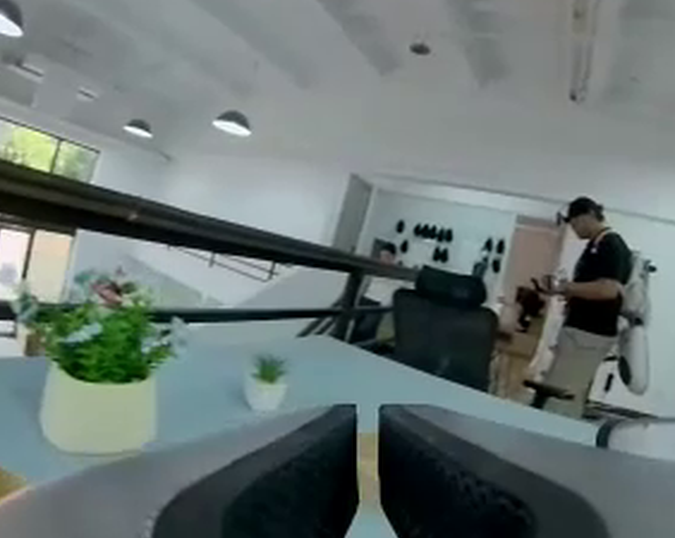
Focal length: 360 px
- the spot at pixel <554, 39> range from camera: 2868 millimeters
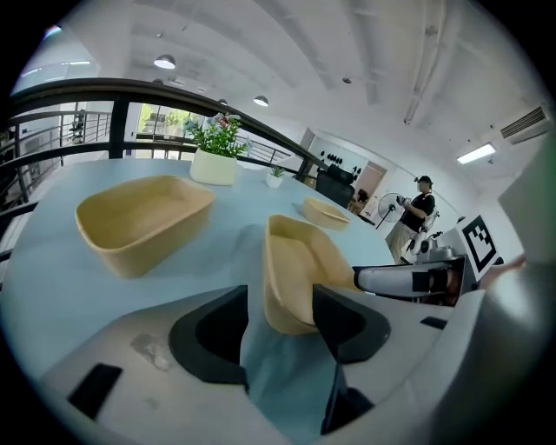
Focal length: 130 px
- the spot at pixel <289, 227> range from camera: 226 millimeters
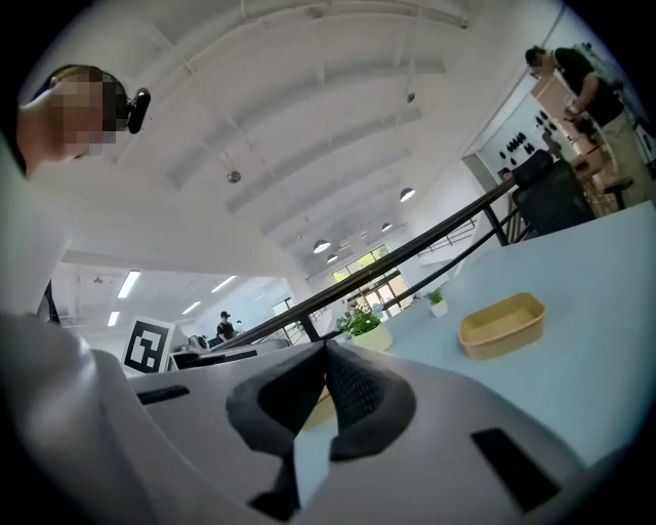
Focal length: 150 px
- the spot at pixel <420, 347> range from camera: 339 millimeters
